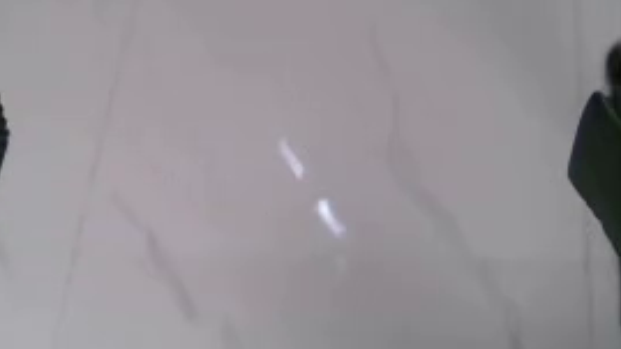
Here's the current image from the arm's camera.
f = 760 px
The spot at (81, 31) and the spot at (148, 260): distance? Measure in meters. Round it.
It comes to 0.53m.
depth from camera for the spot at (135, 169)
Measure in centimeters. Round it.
130cm.
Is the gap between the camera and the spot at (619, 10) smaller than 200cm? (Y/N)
Y
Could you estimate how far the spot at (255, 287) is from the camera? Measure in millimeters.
Somewhere near 1154mm.
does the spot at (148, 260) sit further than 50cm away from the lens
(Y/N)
Y
